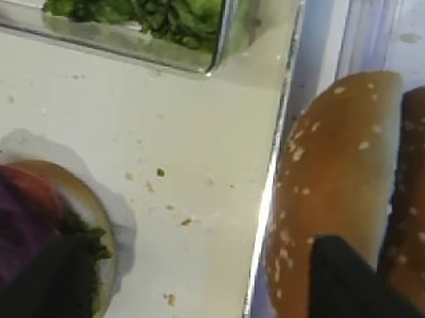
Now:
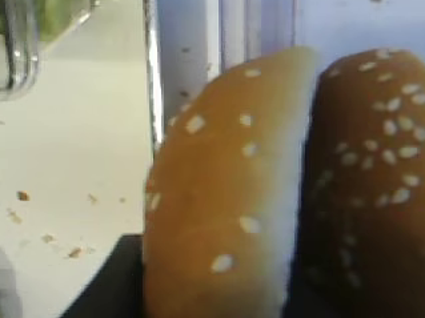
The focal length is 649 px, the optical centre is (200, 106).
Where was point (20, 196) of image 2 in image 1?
[159, 172]
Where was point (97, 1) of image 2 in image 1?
[253, 43]
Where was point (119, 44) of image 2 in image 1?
[258, 74]
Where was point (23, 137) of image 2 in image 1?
[173, 129]
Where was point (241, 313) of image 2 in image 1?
moved
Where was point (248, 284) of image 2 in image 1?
moved
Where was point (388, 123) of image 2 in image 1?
out of view
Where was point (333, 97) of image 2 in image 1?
[408, 98]
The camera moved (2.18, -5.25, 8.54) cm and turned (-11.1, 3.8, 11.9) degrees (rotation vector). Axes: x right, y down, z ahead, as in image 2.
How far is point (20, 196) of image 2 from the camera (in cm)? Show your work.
In image 1: (159, 172)
Lens distortion: small
Without the rotation = (159, 172) rotated by (11.1, -3.8, -11.9) degrees = (117, 58)
Shift in y = 58 - 196 = -138 px
Pixels from centre = 58 - 106 = -48 px
Depth = (focal length × move down - pixels from centre × move ahead) / shift = (649 × (-5.25) - (-48) × 8.54) / (-138) = (-3407.25 - (-409.92)) / (-138) = -2997.33 / (-138) = 21.7 cm
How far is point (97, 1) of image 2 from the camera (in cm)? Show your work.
In image 1: (253, 43)
Lens distortion: small
Without the rotation = (253, 43) rotated by (11.1, -3.8, -11.9) degrees = (183, -92)
Shift in y = -92 - 1 = -93 px
Pixels from centre = -92 - 106 = -198 px
Depth = (focal length × move down - pixels from centre × move ahead) / shift = (649 × (-5.25) - (-198) × 8.54) / (-93) = (-3407.25 - (-1690.92)) / (-93) = -1716.33 / (-93) = 18.5 cm
